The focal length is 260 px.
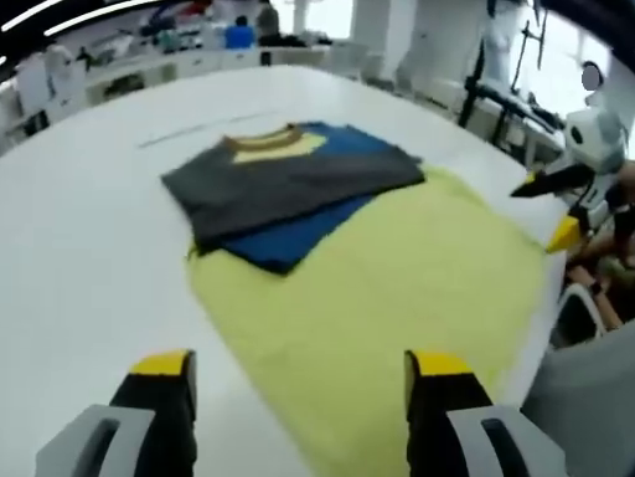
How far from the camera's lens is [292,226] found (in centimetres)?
23.9

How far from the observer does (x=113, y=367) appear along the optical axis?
0.127 metres

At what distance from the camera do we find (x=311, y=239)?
23.0 cm

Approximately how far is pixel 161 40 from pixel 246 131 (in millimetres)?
5764

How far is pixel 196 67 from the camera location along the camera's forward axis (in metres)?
1.725

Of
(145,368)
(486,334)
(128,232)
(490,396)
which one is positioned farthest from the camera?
(128,232)

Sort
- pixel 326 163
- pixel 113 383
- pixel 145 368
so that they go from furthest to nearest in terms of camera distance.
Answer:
pixel 326 163 → pixel 113 383 → pixel 145 368

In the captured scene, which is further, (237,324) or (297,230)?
(297,230)

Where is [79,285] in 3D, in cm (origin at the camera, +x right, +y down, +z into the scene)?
(-21.3, 4.2, 16.3)

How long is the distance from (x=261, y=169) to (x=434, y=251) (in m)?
0.217

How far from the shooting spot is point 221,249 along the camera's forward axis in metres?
0.214

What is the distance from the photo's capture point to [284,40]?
2194 mm

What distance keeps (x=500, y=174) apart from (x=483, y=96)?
40.6cm

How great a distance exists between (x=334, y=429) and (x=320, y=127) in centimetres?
42.7

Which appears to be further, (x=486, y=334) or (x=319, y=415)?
(x=486, y=334)

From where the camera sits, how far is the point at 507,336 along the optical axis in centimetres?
18.1

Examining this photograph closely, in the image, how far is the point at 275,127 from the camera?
423 millimetres

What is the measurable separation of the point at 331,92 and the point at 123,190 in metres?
0.602

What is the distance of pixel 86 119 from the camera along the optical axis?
49.6 centimetres

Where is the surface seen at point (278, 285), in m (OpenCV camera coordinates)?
(-0.030, 0.035, 0.197)

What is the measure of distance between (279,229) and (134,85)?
5026 millimetres

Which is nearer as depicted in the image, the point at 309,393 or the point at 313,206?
the point at 309,393

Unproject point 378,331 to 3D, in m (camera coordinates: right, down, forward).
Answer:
(0.045, 0.066, 0.180)
